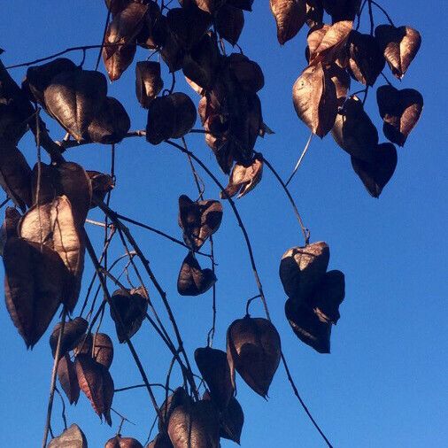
The breadth of the seed pod located at (253, 351) is about 0.031 m.
Physically, the papery seed pod located at (32, 286) is about 0.046 m in length.
In reality, the papery seed pod located at (32, 286) is 0.026 m wide.
